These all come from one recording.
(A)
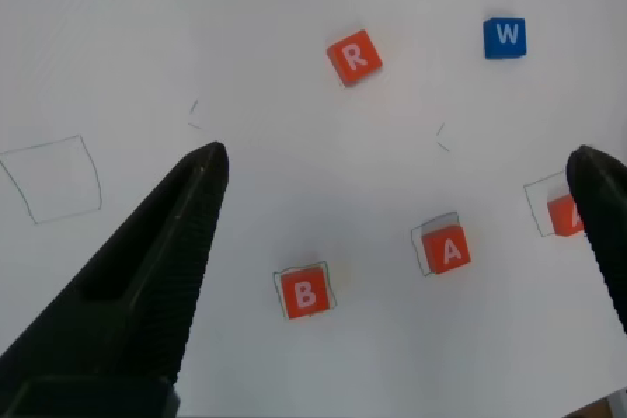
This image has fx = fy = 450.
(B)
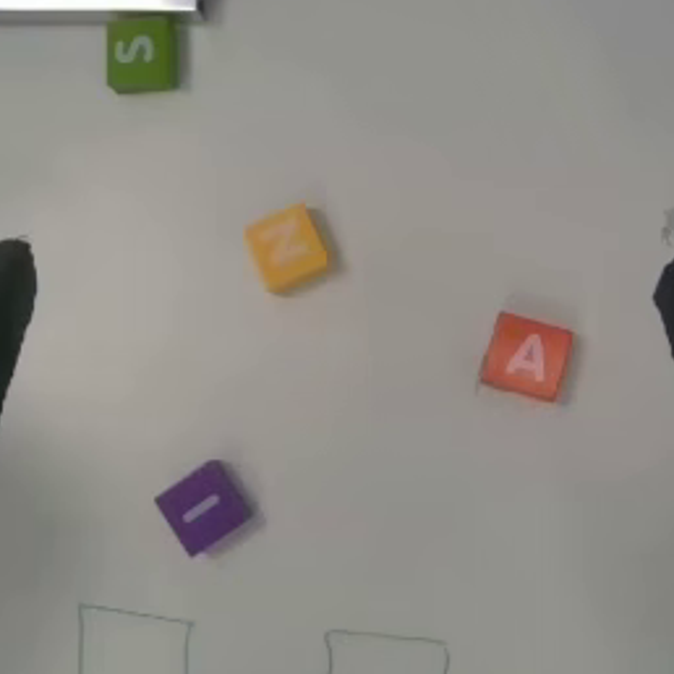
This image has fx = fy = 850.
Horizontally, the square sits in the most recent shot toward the left.
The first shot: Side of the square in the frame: left.
